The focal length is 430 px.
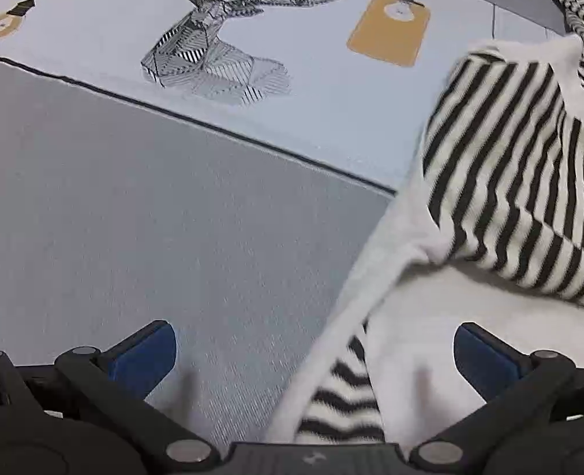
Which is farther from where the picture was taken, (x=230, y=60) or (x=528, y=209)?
(x=230, y=60)

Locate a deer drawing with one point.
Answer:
(214,49)

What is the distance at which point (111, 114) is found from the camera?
0.972ft

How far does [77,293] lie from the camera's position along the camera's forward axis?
9.11 inches

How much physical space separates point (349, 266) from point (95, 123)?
0.692 ft

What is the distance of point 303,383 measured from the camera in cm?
20.0

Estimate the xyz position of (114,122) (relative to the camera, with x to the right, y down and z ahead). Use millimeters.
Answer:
(-132, -83, 292)

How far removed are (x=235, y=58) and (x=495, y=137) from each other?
21.4 cm

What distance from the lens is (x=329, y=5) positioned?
37.9cm

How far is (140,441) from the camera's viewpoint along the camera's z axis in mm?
64

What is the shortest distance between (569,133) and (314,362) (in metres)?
0.28

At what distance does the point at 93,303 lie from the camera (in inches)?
9.03

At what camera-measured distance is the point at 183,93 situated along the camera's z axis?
309 mm

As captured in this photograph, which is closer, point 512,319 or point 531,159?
point 512,319

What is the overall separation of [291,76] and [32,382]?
29.6 centimetres

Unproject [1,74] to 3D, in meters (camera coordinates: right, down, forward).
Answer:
(-0.277, -0.149, 0.316)

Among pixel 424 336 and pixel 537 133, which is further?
pixel 537 133

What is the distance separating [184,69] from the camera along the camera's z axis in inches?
12.66
